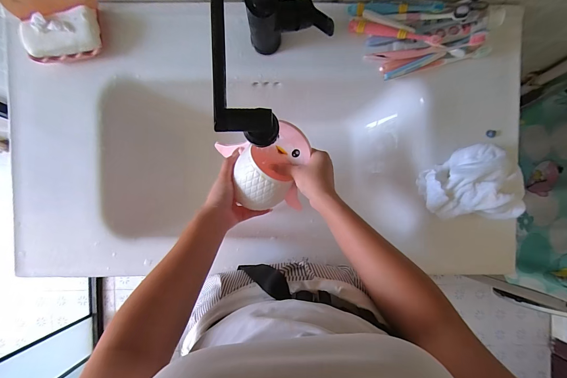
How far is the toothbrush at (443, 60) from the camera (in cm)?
50.3
